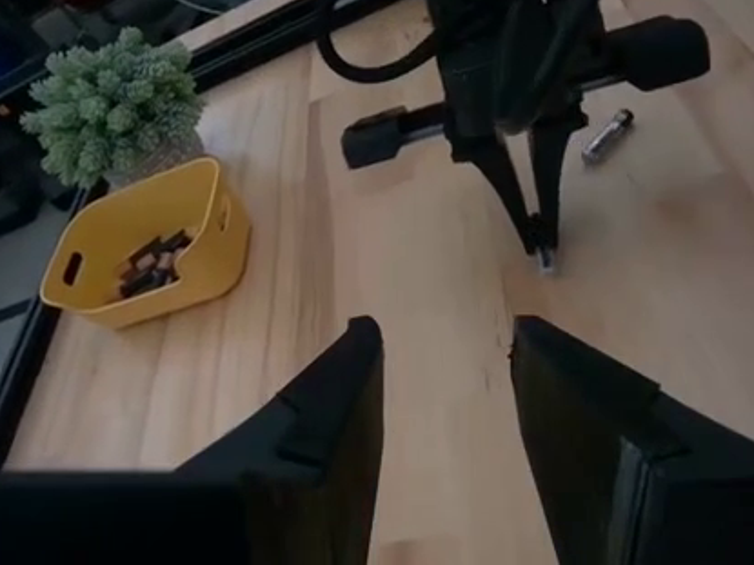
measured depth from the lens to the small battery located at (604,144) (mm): 369
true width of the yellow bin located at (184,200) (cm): 16.6
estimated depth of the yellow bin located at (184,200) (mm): 476
